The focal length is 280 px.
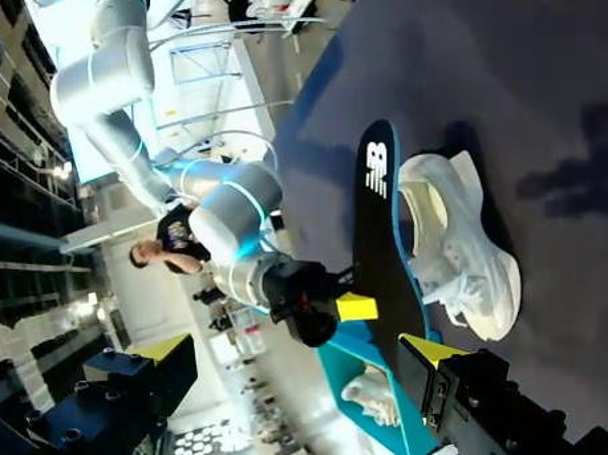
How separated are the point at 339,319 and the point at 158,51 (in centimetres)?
349.5

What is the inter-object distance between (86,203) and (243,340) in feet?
18.89

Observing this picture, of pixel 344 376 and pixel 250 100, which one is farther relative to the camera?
pixel 250 100

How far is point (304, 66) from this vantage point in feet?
6.52

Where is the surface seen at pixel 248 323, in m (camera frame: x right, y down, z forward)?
(-1.498, 2.612, 7.271)

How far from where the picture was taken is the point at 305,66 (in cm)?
196.2

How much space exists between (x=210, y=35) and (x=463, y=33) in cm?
346.1

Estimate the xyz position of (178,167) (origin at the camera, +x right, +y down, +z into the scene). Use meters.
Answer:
(-0.303, -0.146, 0.622)

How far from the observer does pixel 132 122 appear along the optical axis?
48.7 centimetres

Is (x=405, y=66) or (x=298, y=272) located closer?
(x=298, y=272)

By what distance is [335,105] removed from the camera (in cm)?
58.9

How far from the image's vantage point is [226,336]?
23.452ft

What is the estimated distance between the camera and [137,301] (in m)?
6.54

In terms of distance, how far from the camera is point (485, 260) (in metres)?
0.30

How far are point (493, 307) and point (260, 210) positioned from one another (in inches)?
15.23

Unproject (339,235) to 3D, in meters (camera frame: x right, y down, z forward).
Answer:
(0.095, 0.021, 0.754)

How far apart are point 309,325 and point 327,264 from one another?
53.2cm

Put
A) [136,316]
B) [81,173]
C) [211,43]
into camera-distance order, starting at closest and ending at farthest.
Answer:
1. [81,173]
2. [211,43]
3. [136,316]

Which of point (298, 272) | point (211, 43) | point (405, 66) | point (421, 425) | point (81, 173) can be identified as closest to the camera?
point (298, 272)

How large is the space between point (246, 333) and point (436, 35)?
25.583 ft

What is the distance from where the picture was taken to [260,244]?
0.49 metres

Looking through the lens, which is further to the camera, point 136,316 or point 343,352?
point 136,316

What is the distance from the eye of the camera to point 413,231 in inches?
19.45
